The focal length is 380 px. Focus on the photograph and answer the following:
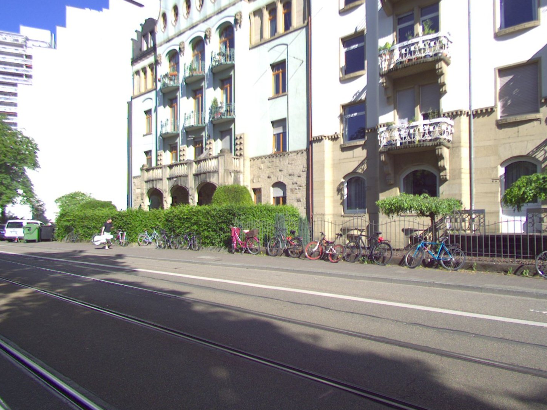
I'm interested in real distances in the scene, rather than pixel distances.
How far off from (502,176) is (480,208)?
3.57 metres

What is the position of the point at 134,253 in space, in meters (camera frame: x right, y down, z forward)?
(-6.78, 2.30, 18.72)

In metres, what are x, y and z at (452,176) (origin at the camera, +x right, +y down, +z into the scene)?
(7.54, -1.19, 15.60)

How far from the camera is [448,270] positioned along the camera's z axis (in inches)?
391

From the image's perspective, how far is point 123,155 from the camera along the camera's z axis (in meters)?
39.8

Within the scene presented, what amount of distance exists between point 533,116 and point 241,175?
50.9 ft

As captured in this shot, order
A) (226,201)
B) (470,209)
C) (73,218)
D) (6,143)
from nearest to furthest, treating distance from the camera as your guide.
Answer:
(470,209) < (226,201) < (73,218) < (6,143)

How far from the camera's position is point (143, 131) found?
33.4 meters

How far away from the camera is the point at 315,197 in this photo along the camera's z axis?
2047 centimetres

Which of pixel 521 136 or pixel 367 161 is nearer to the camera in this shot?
pixel 521 136

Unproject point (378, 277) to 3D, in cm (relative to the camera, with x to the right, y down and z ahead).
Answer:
(262, 177, 931)

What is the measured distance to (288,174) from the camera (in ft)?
72.5

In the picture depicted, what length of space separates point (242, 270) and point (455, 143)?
10479 millimetres

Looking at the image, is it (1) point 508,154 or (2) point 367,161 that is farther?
(2) point 367,161

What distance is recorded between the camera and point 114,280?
996 cm

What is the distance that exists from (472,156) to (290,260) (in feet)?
29.0

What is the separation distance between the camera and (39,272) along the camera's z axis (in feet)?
39.6

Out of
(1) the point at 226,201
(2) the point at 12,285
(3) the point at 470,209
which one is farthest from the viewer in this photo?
(1) the point at 226,201

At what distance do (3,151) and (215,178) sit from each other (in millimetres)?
26805

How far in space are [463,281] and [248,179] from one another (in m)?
17.0

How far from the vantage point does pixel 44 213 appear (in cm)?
5445

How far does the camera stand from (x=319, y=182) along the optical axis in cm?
2030

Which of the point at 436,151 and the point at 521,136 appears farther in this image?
the point at 436,151
